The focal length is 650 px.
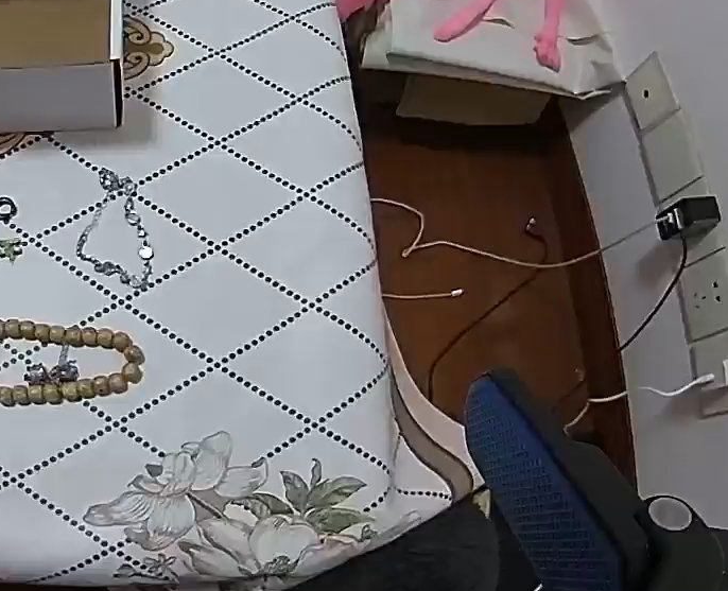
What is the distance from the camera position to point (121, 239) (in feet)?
1.15

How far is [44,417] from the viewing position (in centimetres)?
31.1

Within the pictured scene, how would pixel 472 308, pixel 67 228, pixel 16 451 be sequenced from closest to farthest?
pixel 16 451, pixel 67 228, pixel 472 308

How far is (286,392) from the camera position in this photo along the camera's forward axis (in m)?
0.36

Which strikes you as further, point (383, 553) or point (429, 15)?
point (429, 15)

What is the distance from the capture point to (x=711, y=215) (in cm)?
67.2

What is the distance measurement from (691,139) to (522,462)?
0.75m

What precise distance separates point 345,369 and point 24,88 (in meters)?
0.24

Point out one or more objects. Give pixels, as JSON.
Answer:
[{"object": "thin silver necklace", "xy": [115, 245]}, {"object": "wooden bead bracelet", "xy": [54, 367]}]

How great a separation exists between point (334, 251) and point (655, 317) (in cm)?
58.7

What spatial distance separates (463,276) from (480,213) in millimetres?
103

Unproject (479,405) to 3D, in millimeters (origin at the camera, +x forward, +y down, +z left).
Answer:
(114, 20, -21)

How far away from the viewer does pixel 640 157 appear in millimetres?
803

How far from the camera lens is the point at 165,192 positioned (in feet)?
1.20

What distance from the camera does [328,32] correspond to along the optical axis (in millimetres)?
430

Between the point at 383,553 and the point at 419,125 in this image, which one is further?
the point at 419,125

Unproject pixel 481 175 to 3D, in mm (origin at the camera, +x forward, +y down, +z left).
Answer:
(973, -174, -181)

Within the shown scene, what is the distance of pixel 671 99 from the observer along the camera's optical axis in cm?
73.1
